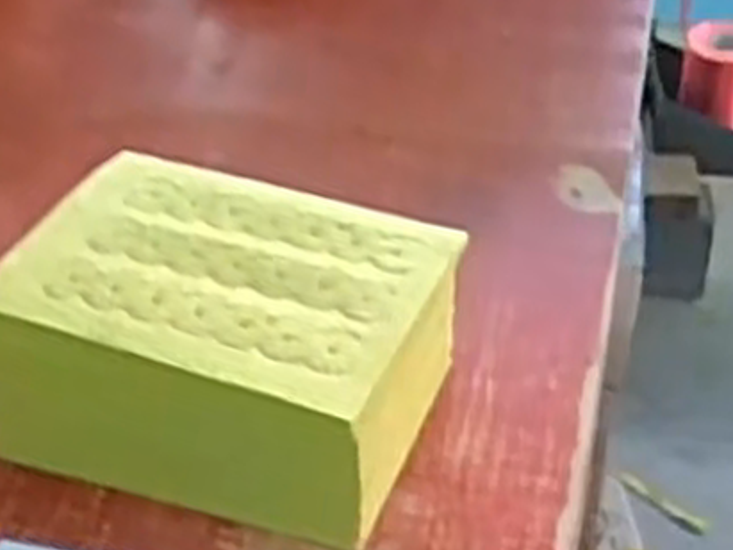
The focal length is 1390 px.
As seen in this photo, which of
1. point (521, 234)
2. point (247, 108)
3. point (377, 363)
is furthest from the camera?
point (247, 108)

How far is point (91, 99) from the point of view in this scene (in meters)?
0.770

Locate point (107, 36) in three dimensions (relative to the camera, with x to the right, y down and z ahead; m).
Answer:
(-0.149, -0.137, 0.820)

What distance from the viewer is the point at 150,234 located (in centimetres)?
54.9

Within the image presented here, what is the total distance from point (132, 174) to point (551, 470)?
0.691 ft

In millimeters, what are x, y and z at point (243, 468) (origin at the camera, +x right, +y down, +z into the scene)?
(-45, 71, 512)

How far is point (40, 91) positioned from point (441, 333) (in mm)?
312

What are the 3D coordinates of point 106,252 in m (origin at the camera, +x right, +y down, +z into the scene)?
(-0.100, -0.008, 0.542)

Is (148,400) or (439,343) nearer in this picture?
(148,400)

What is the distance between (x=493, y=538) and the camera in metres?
0.514

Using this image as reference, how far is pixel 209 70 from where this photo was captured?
0.783 meters

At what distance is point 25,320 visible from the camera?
0.514 m

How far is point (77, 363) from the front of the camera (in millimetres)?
513

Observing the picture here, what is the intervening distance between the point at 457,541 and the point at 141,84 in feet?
1.226

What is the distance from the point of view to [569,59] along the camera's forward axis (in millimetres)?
791

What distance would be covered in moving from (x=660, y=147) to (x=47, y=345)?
1.479m

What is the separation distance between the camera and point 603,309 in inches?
24.64

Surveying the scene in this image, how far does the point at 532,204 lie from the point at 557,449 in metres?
0.174

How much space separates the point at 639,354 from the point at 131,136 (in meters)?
1.237

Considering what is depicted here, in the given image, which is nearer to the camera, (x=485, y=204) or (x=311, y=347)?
(x=311, y=347)

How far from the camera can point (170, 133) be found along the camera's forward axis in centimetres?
75.0

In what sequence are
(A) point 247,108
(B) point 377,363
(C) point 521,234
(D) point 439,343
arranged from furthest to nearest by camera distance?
(A) point 247,108, (C) point 521,234, (D) point 439,343, (B) point 377,363

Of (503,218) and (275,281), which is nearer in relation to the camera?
(275,281)
